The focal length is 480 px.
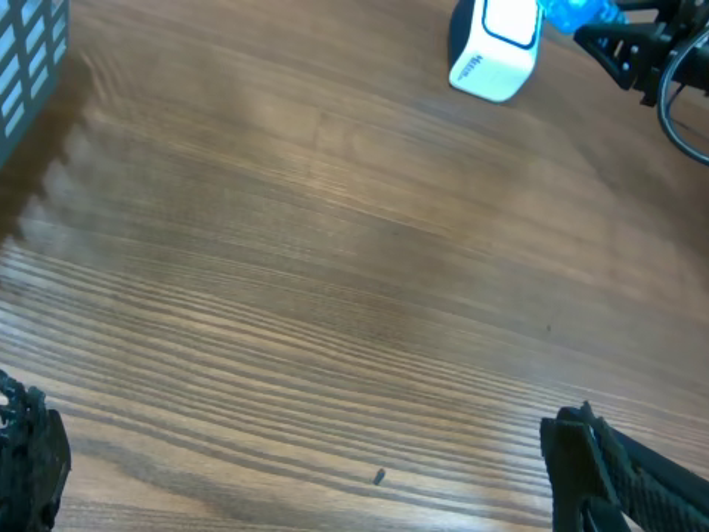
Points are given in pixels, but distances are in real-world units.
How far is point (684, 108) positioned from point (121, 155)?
821 millimetres

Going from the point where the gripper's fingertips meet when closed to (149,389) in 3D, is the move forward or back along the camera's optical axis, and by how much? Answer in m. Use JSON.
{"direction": "forward", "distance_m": 0.225}

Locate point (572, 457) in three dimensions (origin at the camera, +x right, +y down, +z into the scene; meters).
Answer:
(0.039, 0.035, 0.090)

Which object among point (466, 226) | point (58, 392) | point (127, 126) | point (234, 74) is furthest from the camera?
point (466, 226)

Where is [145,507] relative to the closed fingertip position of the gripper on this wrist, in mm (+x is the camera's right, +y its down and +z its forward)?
(-124, 120, 198)

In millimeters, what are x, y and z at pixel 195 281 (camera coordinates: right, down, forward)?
(-123, 12, 362)

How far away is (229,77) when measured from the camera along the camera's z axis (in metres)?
0.450

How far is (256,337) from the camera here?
1.197 ft

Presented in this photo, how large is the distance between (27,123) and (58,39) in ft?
0.211

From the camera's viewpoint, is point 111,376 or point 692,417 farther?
point 692,417

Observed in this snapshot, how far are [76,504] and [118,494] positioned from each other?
0.081 ft

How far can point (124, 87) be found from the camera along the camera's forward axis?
0.400m

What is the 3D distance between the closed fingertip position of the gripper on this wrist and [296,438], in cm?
27.2

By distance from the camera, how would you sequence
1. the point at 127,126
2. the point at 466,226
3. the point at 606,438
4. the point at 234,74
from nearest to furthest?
1. the point at 606,438
2. the point at 127,126
3. the point at 234,74
4. the point at 466,226

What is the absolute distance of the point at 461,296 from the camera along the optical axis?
462 millimetres

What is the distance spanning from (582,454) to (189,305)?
313 millimetres

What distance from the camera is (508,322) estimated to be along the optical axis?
474 millimetres

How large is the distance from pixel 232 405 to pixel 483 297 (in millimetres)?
260

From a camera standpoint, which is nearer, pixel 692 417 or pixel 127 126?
pixel 127 126

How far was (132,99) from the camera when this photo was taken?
399 millimetres

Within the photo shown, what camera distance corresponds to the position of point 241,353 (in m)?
0.355

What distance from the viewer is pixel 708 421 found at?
532 millimetres

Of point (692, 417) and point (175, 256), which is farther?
point (692, 417)

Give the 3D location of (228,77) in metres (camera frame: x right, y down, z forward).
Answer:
(-0.121, -0.180, 0.449)

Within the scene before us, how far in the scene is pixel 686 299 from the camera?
1.958 feet

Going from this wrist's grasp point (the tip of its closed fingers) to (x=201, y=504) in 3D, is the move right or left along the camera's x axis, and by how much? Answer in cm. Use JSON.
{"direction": "left", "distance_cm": 9.2}

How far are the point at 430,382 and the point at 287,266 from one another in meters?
0.156
